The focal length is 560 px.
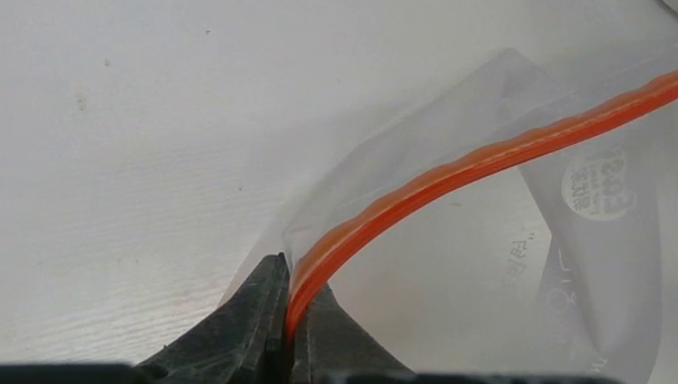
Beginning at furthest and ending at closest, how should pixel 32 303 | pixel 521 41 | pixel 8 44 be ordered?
pixel 521 41
pixel 8 44
pixel 32 303

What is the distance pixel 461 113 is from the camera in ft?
1.393

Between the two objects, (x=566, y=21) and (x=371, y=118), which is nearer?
(x=371, y=118)

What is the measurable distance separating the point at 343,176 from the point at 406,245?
0.213 feet

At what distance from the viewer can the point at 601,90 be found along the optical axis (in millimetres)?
448

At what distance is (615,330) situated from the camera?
0.390 m

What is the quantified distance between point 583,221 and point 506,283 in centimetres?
7.9

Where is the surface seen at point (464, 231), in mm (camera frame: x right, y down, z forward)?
(87, 28, 395)

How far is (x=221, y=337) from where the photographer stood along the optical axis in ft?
0.298

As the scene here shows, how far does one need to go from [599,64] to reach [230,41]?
0.961 ft

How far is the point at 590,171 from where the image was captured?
425 mm

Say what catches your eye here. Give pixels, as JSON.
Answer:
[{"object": "red-orange zipper", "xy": [532, 135]}]

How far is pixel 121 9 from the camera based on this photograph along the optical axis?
41.2 cm

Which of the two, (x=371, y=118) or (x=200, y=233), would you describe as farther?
(x=371, y=118)

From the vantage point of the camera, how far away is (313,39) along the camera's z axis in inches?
16.82

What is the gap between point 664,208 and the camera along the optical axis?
42.5cm

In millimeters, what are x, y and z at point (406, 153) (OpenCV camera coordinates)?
(48, -28, 408)

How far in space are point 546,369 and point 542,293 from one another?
0.166ft
